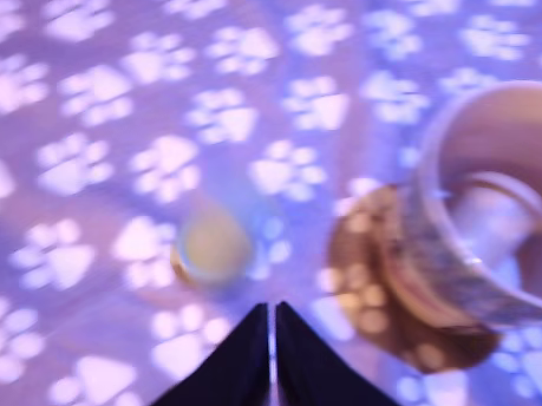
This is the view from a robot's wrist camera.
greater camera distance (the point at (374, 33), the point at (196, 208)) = The point at (374, 33)
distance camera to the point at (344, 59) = 28.0 centimetres
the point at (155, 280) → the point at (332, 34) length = 15.9 centimetres
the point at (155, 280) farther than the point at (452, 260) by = 5.5 centimetres
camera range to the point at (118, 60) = 26.9 centimetres
